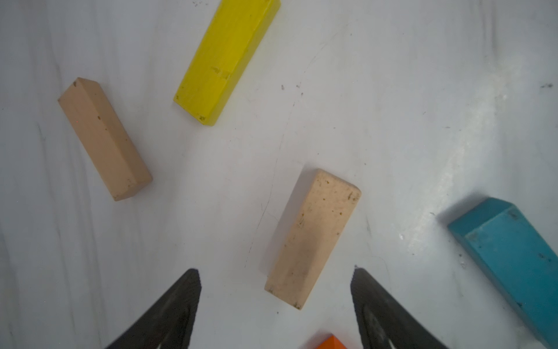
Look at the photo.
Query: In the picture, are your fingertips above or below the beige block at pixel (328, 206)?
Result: below
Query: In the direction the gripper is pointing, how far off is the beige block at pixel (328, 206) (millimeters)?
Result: 38
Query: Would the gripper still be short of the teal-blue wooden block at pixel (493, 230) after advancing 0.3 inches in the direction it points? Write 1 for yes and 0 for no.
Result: 1
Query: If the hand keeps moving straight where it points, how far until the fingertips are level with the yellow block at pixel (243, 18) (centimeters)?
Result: 8.2
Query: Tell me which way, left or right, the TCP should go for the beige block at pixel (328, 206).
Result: right
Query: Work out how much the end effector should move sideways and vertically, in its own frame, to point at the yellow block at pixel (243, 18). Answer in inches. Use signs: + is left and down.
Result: +0.8, -4.4
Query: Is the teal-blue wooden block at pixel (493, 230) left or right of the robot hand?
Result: right
